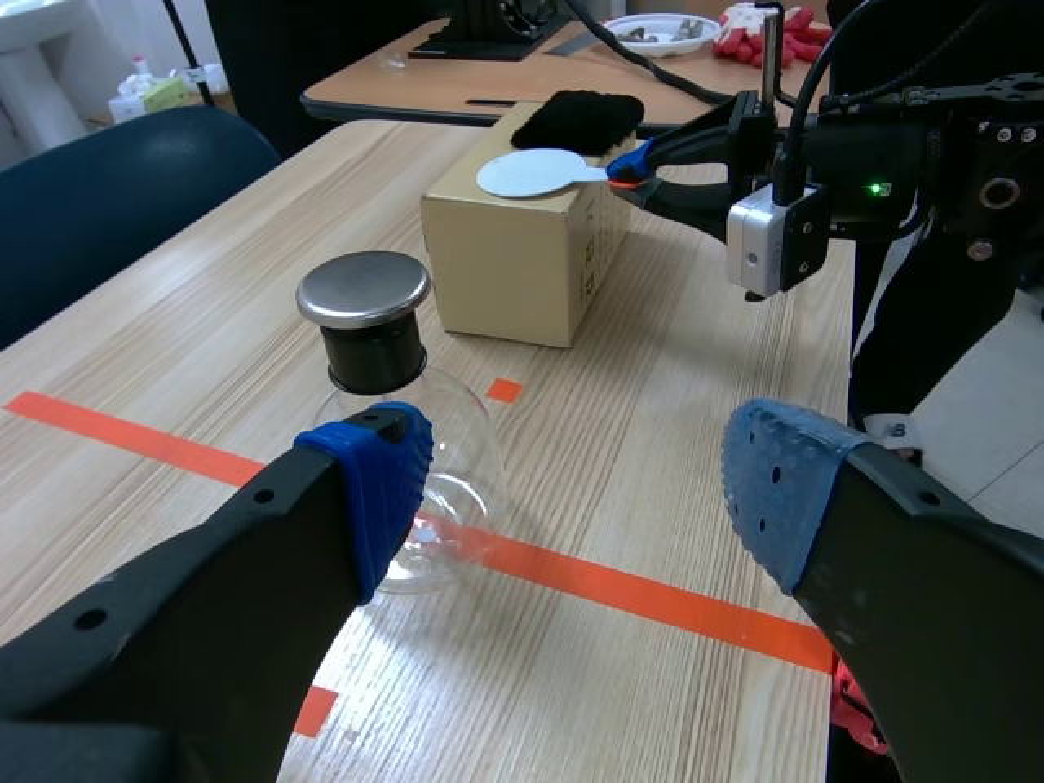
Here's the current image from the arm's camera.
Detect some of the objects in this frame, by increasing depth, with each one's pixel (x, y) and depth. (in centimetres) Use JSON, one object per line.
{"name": "clear glass jar", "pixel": [364, 305], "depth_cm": 22.6}
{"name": "white plate", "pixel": [522, 173], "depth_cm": 41.2}
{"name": "cardboard box", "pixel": [522, 269], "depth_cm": 41.3}
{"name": "black sponge", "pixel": [583, 123], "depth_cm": 44.6}
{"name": "dark blue chair", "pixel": [74, 216], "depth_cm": 58.2}
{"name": "red glove", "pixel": [741, 36], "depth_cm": 84.0}
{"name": "white plate", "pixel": [661, 25], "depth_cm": 95.4}
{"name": "white plastic bottle", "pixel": [142, 80], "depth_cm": 194.0}

